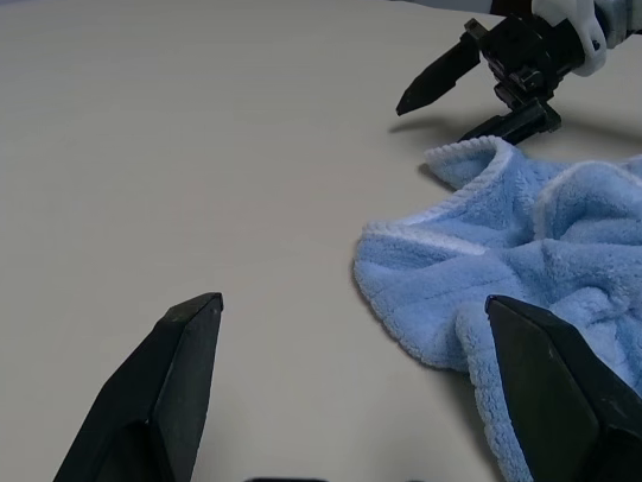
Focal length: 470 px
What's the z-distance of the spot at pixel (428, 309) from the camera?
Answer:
In this image, the depth of the spot at pixel (428, 309) is roughly 22cm.
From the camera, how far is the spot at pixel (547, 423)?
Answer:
The camera is separated from the spot at pixel (547, 423) by 9cm.
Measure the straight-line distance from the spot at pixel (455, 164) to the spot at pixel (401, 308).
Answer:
The vector from the spot at pixel (455, 164) to the spot at pixel (401, 308) has a length of 15cm.
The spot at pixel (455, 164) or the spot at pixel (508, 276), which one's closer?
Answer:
In the comparison between the spot at pixel (508, 276) and the spot at pixel (455, 164), the closer to the camera is the spot at pixel (508, 276).
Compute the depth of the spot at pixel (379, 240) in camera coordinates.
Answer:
From the viewpoint of this photo, the spot at pixel (379, 240) is 25cm away.
